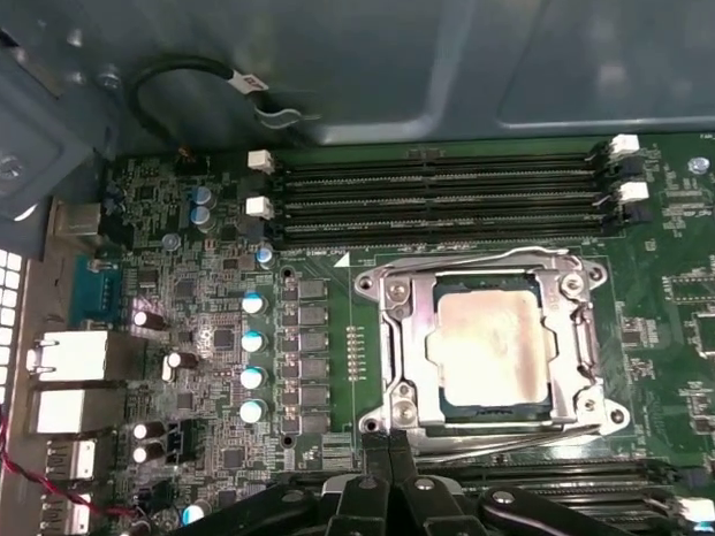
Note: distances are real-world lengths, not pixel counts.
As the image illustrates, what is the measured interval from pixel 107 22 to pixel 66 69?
20 mm

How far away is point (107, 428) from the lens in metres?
0.168

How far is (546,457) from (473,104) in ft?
0.452

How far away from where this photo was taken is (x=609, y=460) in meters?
0.168

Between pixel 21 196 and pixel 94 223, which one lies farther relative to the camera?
pixel 94 223

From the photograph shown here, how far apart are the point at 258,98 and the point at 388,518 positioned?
0.147 m

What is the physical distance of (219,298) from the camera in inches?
7.38

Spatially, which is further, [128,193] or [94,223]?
[128,193]

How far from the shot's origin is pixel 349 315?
184 millimetres

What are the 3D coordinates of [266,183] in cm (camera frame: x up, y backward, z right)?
(3.4, -18.3, -3.6)

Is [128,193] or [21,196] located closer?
[21,196]

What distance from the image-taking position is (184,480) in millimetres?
171

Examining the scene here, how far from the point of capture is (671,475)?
0.156 m

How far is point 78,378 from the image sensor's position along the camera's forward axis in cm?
15.2

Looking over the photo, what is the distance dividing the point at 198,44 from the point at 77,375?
116mm

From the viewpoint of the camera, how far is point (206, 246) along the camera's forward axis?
0.631 feet

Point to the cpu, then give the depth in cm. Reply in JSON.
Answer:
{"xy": [494, 349], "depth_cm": 17.2}

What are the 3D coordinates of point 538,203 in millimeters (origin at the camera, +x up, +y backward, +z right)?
(27, -191, 76)
